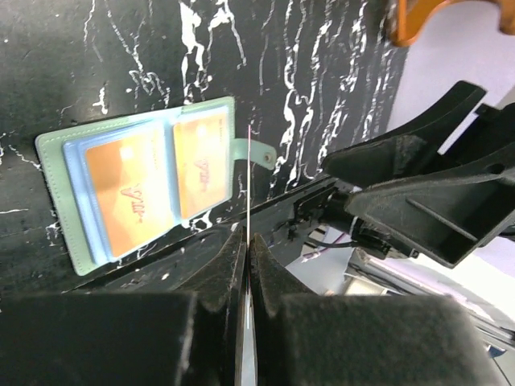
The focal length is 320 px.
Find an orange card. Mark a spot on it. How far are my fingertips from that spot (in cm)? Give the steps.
Where the fingertips would meet: at (247, 235), depth ≈ 14.9 cm
Orange card: at (127, 166), depth ≈ 21.6 cm
Forward = object depth − fingertip depth = 21.6 − 14.9 = 6.7 cm
Right of the fingertips ≈ -8.4 cm
Down from the fingertips ≈ -3.8 cm
Total distance = √(forward² + right² + down²) = √(6.7² + (-8.4)² + (-3.8)²) = 11.4 cm
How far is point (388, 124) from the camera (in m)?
0.66
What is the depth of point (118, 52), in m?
0.19
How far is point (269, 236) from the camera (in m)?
0.43
